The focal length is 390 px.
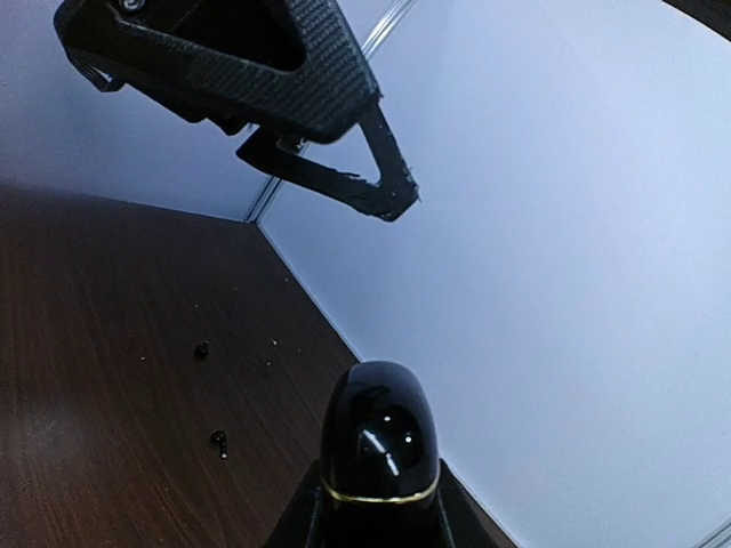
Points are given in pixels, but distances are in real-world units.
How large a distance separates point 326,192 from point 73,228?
0.562 m

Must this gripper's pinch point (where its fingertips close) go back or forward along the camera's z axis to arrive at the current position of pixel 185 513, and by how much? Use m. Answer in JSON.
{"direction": "forward", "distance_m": 0.208}

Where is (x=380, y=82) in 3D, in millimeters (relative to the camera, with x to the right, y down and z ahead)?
(22, -417, 787)

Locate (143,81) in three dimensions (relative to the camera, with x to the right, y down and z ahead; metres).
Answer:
(-0.052, -0.043, 0.070)

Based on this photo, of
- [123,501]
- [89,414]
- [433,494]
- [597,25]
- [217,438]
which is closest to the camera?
[433,494]

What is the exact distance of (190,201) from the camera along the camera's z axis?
78.6 centimetres

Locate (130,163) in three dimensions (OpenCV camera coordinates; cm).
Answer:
(-46.4, -20.8, 63.1)

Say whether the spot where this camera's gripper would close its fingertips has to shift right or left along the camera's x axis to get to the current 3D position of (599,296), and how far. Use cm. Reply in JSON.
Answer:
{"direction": "right", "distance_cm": 36.2}

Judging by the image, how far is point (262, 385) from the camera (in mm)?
524

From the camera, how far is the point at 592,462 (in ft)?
1.704

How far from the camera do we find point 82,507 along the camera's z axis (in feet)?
0.763

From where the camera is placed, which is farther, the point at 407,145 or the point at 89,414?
the point at 407,145

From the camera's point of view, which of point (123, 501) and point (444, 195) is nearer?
point (123, 501)

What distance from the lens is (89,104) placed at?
1.643 feet

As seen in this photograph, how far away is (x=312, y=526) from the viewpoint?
0.197 feet

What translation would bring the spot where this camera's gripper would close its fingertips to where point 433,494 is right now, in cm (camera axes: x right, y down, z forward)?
(1.0, -1.2, -2.7)

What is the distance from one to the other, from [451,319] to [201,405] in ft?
1.436

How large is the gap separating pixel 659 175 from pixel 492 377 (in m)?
0.445

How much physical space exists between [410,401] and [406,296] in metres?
0.652

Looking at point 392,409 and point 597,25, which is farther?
point 597,25

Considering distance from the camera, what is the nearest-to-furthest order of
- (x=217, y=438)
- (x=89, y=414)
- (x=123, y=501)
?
(x=123, y=501) < (x=89, y=414) < (x=217, y=438)

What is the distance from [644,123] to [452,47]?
1.346 feet

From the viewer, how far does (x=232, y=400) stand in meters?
0.464

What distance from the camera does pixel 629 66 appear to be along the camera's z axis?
0.511 metres

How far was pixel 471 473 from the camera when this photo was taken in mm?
628

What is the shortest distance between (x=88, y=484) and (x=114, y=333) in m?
0.206

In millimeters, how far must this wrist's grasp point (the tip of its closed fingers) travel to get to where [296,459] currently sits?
416
